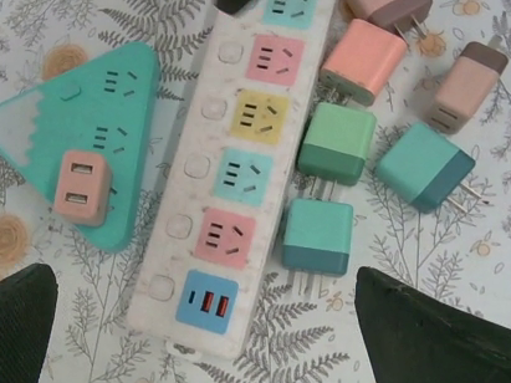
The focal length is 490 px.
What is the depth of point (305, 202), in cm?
31.4
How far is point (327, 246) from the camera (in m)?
0.30
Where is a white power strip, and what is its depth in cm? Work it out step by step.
Position in the image: (213, 235)
Edge pixels: (185, 122), (295, 155)
Apparent size = √((295 − 185)² + (155 − 122)²) = 115 px
Actual size ≈ 7.7 cm
Depth = focal length × actual size / apparent size = 490 × 7.7 / 115 = 32.8 cm
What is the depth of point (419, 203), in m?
0.31
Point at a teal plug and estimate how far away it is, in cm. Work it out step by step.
Position in the image: (423, 167)
Edge pixels: (415, 207), (458, 148)
Apparent size = √((458 − 415)² + (207 − 148)²) = 73 px
Actual size ≈ 4.4 cm
Depth = focal length × actual size / apparent size = 490 × 4.4 / 73 = 29.5 cm
